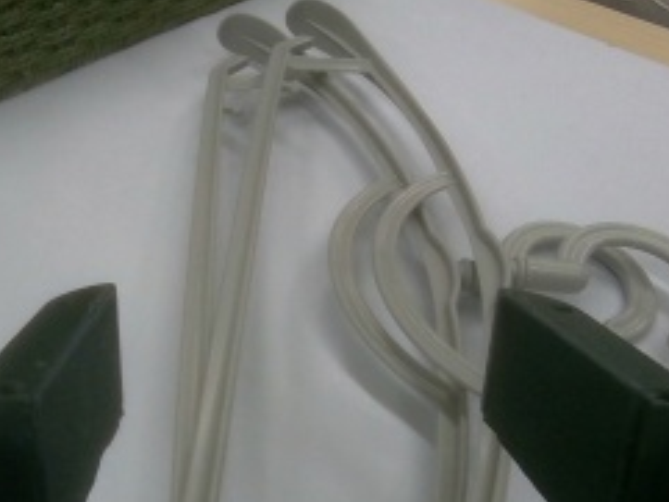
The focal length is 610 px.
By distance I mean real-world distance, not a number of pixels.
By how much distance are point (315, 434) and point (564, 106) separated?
0.250 metres

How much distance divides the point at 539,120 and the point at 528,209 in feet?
0.252

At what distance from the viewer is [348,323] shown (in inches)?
9.74

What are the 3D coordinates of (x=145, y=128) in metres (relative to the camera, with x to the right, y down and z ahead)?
(-0.105, -0.068, 0.327)

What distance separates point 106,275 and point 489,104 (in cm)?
23.6

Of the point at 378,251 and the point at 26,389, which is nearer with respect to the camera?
the point at 26,389

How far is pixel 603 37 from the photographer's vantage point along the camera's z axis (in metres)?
0.456

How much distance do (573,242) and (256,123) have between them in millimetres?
155

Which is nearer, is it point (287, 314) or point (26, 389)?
point (26, 389)

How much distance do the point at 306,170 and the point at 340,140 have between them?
32 mm

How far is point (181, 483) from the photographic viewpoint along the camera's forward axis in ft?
0.623

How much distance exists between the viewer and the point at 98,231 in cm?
27.2

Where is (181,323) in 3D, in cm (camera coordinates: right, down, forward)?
(-6.2, 2.9, 23.6)

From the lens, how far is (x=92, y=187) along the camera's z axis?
0.959 ft

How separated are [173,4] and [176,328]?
0.840 feet

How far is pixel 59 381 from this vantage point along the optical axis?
0.229ft

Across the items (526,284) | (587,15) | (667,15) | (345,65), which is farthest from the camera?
(667,15)

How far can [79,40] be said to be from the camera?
1.171 ft

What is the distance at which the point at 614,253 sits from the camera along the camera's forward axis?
10.88 inches

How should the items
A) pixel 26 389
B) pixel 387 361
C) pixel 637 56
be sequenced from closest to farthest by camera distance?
1. pixel 26 389
2. pixel 387 361
3. pixel 637 56

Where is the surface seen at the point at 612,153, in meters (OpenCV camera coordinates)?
(0.141, -0.049, 0.337)

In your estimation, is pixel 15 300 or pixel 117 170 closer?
pixel 15 300

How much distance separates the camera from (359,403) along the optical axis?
0.727ft
